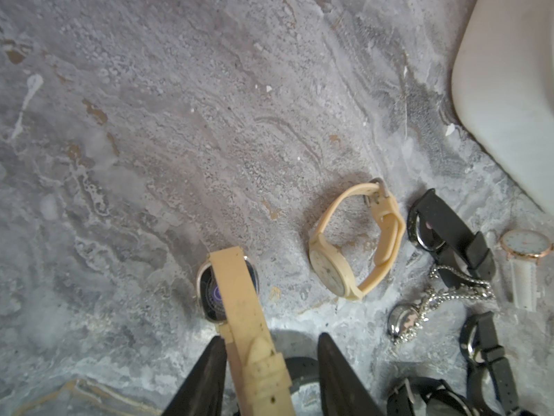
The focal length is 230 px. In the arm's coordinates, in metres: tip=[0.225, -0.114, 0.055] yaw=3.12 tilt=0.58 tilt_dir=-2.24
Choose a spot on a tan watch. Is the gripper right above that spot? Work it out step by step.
Tan watch: pixel (329, 263)
Spot straight below the gripper: (271, 344)
Gap right in the image ≈ 0.038 m
Gap up in the image ≈ 0.025 m
Image right, in the arm's axes = (cos(yaw), sin(yaw)) = (cos(3.12), sin(3.12)) = (-1.000, 0.022)
Image up, in the arm's axes = (-sin(yaw), cos(yaw)) = (-0.022, -1.000)
Move = gap right × image right + gap up × image up = 0.038 × (-1.000, 0.022) + 0.025 × (-0.022, -1.000) = (-0.039, -0.024) m
Goal = tip + move = (0.225, -0.114) + (-0.039, -0.024) = (0.186, -0.138) m
Distance to move = √((-0.039)² + (-0.024)²) = 0.046 m
Lined up (within 0.02 m)? 0.046 ≥ 0.02, so no
